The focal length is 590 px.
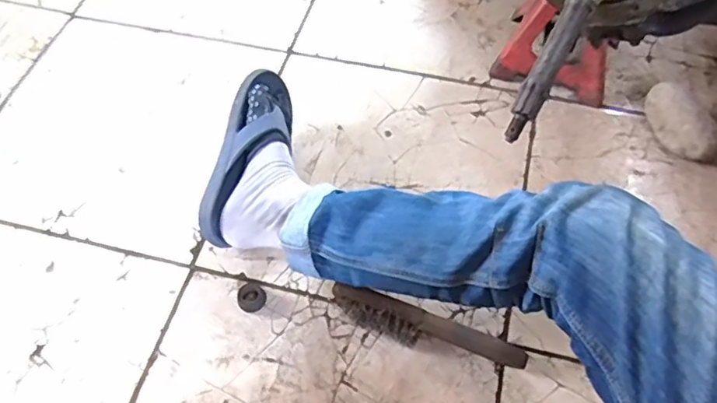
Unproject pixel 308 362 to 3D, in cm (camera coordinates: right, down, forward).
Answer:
(-5.9, 19.0, 70.0)

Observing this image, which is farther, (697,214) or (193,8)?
(193,8)

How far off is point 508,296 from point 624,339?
116mm

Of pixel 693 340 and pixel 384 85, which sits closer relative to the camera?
pixel 693 340

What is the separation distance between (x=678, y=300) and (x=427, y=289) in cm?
22.8

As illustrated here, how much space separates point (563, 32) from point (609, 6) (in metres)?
0.065

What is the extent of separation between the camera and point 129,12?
3.361 feet

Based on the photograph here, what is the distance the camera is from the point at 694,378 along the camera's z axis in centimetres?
42.2

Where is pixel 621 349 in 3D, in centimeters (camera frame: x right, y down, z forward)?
(20.5, 11.6, 46.1)

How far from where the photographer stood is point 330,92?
925 mm

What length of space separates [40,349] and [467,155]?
0.611 meters

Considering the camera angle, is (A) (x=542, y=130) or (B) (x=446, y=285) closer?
(B) (x=446, y=285)

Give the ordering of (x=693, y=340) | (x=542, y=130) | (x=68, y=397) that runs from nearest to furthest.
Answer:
(x=693, y=340) → (x=68, y=397) → (x=542, y=130)

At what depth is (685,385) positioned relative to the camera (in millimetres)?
424

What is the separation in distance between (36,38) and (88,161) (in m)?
0.294

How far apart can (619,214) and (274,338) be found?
41.9cm

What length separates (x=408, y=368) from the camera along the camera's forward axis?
27.28 inches

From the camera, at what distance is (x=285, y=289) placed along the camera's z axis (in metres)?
0.750

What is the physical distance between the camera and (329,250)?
0.646m

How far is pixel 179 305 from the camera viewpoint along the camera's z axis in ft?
2.435

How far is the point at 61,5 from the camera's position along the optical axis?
1.038 metres

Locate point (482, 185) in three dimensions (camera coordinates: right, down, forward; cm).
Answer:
(17.4, -2.2, 82.8)

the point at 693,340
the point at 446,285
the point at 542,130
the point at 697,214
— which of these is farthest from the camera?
the point at 542,130
